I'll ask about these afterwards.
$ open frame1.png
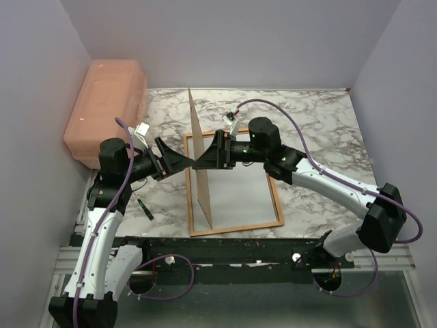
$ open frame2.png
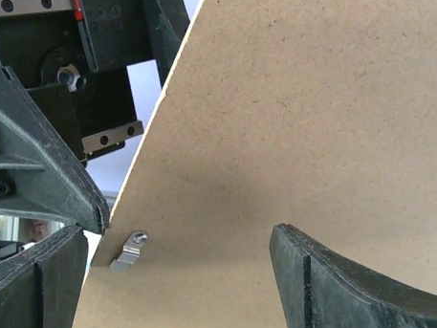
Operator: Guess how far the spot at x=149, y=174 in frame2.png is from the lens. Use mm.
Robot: 134 mm.
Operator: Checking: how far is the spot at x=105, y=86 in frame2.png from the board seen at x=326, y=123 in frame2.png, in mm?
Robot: 141 mm.
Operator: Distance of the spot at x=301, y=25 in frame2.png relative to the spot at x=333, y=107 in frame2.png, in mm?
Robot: 36 mm.
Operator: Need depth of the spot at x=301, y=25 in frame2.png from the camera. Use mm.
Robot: 123 mm.
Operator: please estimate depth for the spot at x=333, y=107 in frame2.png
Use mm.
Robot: 145 mm.
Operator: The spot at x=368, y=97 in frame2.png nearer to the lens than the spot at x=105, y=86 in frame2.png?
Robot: Yep.
